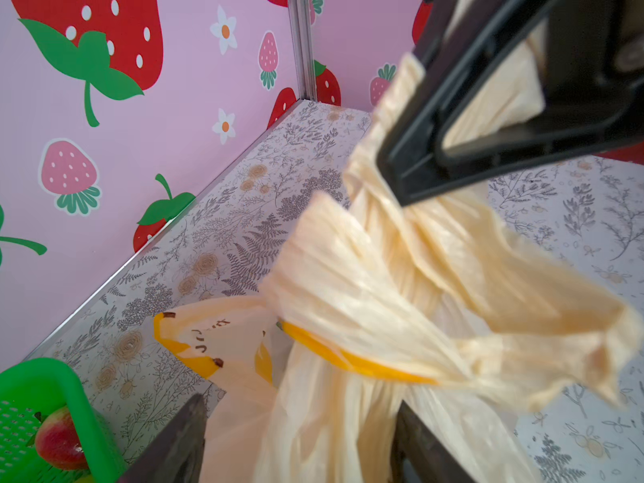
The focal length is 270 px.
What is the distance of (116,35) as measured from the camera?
351mm

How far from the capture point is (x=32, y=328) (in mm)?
355

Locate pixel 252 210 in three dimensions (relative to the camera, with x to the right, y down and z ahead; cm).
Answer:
(-12.7, -5.0, 47.7)

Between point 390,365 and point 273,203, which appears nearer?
point 390,365

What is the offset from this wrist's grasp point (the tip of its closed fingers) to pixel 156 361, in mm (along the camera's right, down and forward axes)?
(-209, 93, 239)

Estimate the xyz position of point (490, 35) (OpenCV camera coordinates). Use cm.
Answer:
(3.5, -4.0, 6.2)

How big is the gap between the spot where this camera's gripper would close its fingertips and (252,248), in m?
0.356

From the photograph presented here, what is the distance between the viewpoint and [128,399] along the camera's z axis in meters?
0.304

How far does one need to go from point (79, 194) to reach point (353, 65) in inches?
23.38

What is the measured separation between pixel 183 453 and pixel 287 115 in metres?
0.682

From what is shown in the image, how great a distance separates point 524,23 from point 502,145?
0.077 feet

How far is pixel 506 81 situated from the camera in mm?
79

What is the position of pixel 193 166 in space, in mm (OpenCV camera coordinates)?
(-255, -137, 514)

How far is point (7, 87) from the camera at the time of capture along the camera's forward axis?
0.277m

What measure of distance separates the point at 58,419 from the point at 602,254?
0.655 m

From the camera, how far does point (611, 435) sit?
0.888ft

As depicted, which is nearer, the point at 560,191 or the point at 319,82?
the point at 560,191

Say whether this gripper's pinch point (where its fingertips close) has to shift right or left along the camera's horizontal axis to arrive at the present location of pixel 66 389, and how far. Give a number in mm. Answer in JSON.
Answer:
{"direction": "left", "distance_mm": 230}

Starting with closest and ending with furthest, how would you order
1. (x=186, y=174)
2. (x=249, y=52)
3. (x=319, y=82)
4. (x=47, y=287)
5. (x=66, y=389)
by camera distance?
(x=66, y=389) < (x=47, y=287) < (x=186, y=174) < (x=249, y=52) < (x=319, y=82)

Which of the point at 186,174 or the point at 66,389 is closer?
the point at 66,389

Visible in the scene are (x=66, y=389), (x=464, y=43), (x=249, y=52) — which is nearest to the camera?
(x=464, y=43)

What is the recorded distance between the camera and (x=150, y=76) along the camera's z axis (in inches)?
15.86

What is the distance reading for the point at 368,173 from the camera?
6.9 centimetres

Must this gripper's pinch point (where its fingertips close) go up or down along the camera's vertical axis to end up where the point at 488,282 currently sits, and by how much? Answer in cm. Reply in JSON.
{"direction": "up", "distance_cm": 4.4}

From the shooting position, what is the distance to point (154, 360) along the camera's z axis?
33.1 cm

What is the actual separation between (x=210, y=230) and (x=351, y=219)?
436 mm

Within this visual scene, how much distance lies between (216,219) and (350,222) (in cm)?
44.8
